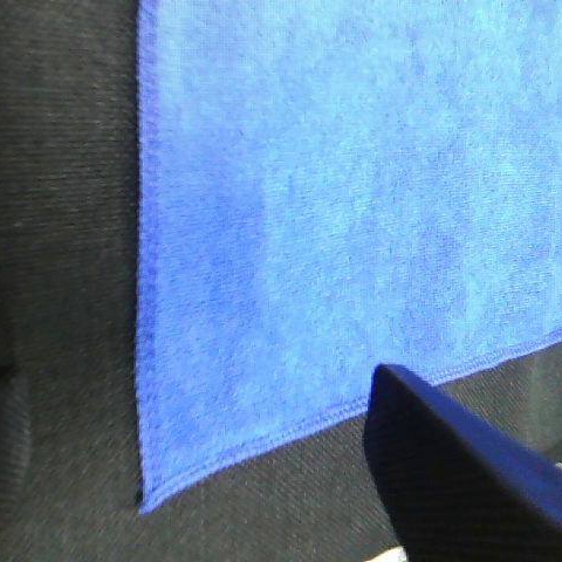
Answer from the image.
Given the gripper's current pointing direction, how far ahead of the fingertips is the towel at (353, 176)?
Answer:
2.9 in
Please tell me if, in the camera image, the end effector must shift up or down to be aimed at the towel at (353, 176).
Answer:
up
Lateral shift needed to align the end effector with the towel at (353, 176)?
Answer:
right: 1.9 in
